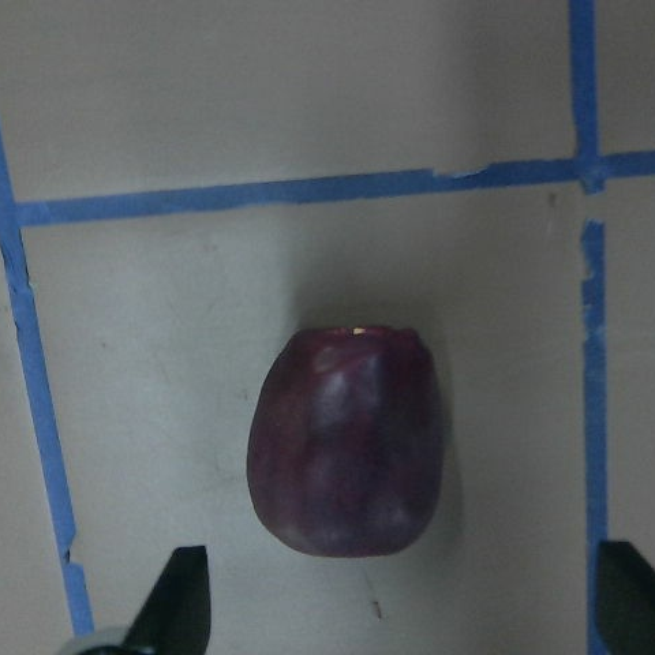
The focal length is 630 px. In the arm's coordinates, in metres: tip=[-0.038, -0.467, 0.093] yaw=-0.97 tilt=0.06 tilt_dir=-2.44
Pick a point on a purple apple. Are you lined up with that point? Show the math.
Purple apple: pixel (347, 429)
Going straight down, the gripper lands at: (384, 464)
Offset right in the image ≈ -0.013 m
Offset up in the image ≈ 0.013 m
Image right, in the arm's axes = (cos(yaw), sin(yaw)) = (cos(-0.97), sin(-0.97)) = (0.565, -0.825)
Image up, in the arm's axes = (-sin(yaw), cos(yaw)) = (0.825, 0.565)
Move = offset right * image right + offset up * image up = -0.013 * (0.565, -0.825) + 0.013 * (0.825, 0.565) = (0.003, 0.018) m
Goal = tip + move = (-0.038, -0.467) + (0.003, 0.018) = (-0.035, -0.449) m
Length of the move = sqrt(0.003^2 + 0.018^2) = 0.018 m
Lined up (within 0.02 m)? 0.018 < 0.02, so yes
